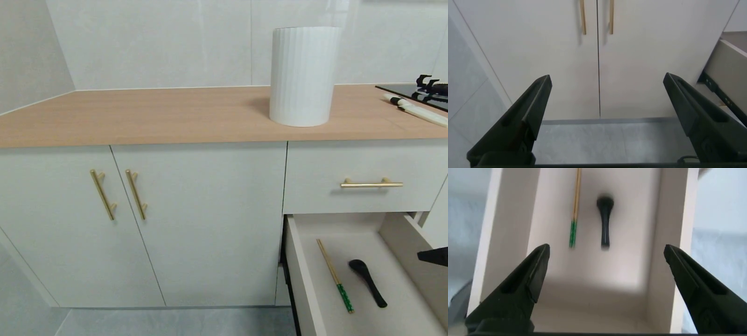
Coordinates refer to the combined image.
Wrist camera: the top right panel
Prompt: Which is more close to camera, pixel x=565, y=102 or the cabinet doors seen at x=644, y=60?
Response: the cabinet doors seen at x=644, y=60

Prompt: From where this photo was taken, how far away is pixel x=704, y=145 (millimeters)?
Response: approx. 79mm

Prompt: Which object lies further away from the lens, pixel x=477, y=130 or pixel x=598, y=153?
Response: pixel x=598, y=153

Prompt: Which is the more distant of pixel x=466, y=85 and pixel x=551, y=138?
Response: pixel x=551, y=138

Prompt: Depth to pixel x=741, y=104, please. Give it in millimeters.
Response: approx. 443mm

